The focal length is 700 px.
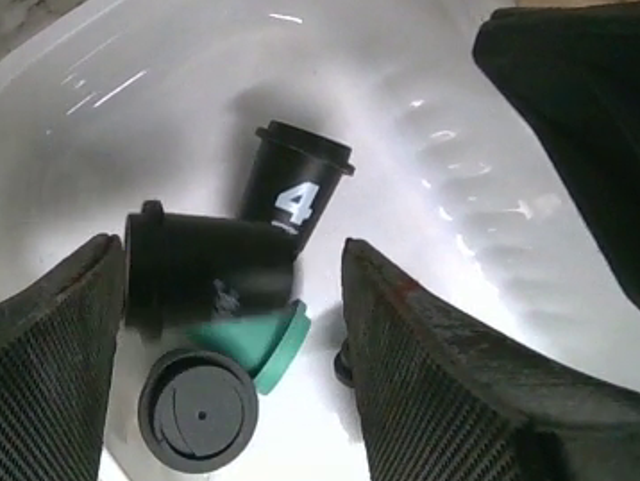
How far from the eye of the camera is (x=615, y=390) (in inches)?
3.03

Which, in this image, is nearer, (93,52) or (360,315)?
(360,315)

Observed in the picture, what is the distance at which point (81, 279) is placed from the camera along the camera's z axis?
11.1 centimetres

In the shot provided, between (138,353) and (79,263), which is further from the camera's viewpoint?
(138,353)

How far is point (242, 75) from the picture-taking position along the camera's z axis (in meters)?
0.253

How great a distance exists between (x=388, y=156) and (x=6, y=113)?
0.145m

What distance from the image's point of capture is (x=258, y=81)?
0.255 meters

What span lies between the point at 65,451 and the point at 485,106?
172 millimetres

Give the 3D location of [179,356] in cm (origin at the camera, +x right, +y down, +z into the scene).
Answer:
(-4.4, 3.6, 21.8)

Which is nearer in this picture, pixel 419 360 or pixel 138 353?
pixel 419 360

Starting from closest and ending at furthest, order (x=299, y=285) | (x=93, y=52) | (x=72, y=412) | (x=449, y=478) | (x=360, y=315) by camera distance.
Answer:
(x=449, y=478), (x=72, y=412), (x=360, y=315), (x=93, y=52), (x=299, y=285)

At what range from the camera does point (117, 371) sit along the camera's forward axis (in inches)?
9.44

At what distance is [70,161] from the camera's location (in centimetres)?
23.3

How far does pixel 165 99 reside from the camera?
0.244 metres

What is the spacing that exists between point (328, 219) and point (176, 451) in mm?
101

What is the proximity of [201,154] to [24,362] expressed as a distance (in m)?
0.173

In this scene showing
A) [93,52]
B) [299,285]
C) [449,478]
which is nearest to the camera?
[449,478]

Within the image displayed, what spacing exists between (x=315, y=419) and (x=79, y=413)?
0.169 meters

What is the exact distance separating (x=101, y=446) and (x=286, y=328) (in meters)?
0.111

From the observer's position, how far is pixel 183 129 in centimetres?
24.6

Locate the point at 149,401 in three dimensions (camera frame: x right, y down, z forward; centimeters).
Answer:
(-5.1, 4.8, 21.1)

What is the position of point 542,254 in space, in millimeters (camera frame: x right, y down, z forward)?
(78, 4, 259)

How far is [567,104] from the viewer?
165mm
